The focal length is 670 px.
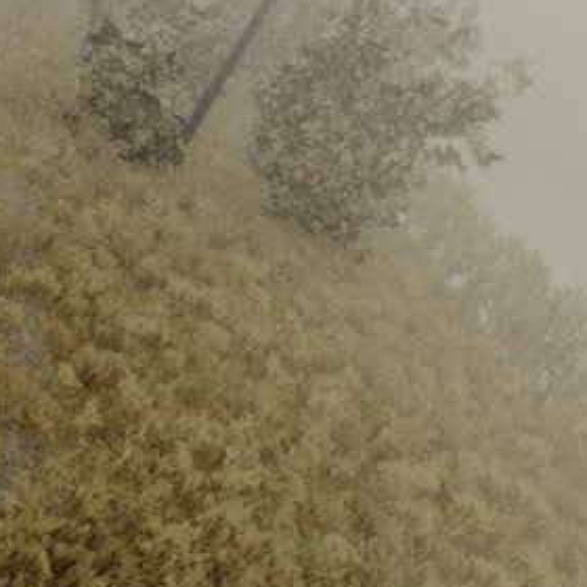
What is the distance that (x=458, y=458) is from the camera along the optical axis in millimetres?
10581

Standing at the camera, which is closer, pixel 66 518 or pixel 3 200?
pixel 66 518

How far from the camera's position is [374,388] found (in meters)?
11.6

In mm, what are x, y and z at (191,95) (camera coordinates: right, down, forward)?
(-2832, -5522, 17891)

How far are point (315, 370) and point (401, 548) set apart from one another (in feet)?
11.1

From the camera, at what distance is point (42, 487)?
689 centimetres

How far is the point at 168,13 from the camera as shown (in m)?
17.6

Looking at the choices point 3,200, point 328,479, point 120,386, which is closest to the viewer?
point 120,386

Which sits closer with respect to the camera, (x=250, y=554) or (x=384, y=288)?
(x=250, y=554)

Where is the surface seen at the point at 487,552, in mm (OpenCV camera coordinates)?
(2503, 3231, 9837)

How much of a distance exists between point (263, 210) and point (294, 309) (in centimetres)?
348

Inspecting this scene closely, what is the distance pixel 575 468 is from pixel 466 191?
504 inches

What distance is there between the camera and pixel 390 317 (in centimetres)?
1383

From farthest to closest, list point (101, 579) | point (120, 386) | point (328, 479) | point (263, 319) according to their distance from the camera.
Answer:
1. point (263, 319)
2. point (328, 479)
3. point (120, 386)
4. point (101, 579)

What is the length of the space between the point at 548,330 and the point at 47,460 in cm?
1138

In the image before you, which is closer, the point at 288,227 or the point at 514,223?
the point at 288,227

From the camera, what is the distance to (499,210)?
32.4 metres

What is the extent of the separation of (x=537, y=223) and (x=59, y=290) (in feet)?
100

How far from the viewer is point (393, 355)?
41.0 feet

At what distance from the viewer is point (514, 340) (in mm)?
15491

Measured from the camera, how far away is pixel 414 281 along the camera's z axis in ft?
51.1
